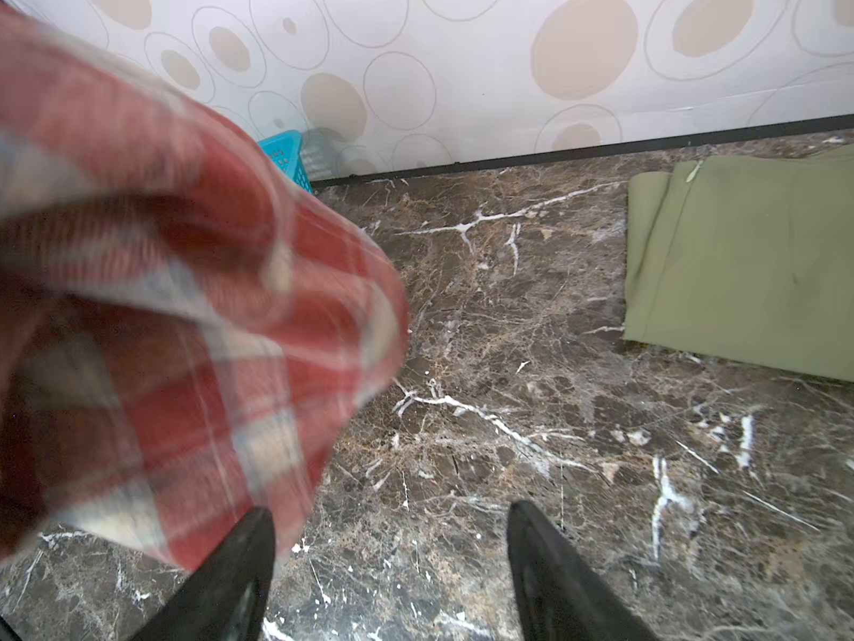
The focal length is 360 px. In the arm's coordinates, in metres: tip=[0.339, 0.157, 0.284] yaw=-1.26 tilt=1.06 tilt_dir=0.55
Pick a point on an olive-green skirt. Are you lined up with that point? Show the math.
Olive-green skirt: pixel (767, 260)
Going straight down, the gripper lands at: (512, 539)
Offset right in the picture ≈ 0.252 m
Offset up in the picture ≈ 0.193 m
Picture right, in the arm's axes = (cos(yaw), sin(yaw)) = (cos(-1.26), sin(-1.26)) = (0.306, -0.952)
Picture up, in the arm's axes = (-sin(yaw), cos(yaw)) = (0.952, 0.306)
Move = offset right · picture right + offset up · picture up = 0.252 · (0.306, -0.952) + 0.193 · (0.952, 0.306) = (0.261, -0.181) m
Goal = tip + move = (0.339, 0.157) + (0.261, -0.181) = (0.600, -0.024) m
Length of the move = √(0.261² + (-0.181)²) = 0.318 m
Lined up (within 0.02 m)? 0.318 ≥ 0.02, so no
